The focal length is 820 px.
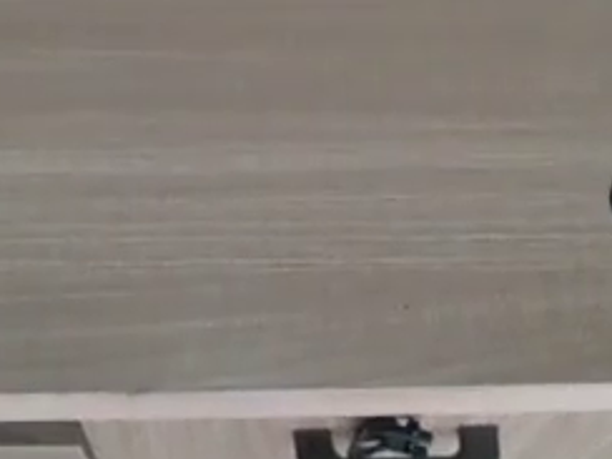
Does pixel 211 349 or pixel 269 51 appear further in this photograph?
pixel 269 51

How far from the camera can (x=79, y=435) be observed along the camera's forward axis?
0.44 metres

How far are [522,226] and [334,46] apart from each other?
15.5 centimetres

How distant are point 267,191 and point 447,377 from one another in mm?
128

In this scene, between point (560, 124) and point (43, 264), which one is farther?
point (560, 124)

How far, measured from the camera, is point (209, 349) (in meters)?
0.37

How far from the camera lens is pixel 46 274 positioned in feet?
1.26

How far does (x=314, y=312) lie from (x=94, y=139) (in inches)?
6.04

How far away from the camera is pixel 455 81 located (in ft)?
1.59

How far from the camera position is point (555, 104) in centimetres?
48.4

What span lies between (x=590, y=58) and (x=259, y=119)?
0.21 m

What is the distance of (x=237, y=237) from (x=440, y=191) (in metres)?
0.11

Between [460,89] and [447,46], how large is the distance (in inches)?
1.38

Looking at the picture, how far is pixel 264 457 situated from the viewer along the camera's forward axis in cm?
51.2

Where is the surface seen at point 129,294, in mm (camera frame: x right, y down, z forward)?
(-84, 31, 383)

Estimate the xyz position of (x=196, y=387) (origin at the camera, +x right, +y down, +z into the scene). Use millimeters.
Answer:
(-49, 70, 363)

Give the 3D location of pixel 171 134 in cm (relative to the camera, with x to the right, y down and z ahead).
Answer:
(-7.3, -5.2, 44.1)

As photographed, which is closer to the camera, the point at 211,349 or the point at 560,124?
the point at 211,349

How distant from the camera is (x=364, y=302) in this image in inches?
15.65

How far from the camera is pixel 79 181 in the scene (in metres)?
0.42

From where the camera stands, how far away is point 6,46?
47.0cm
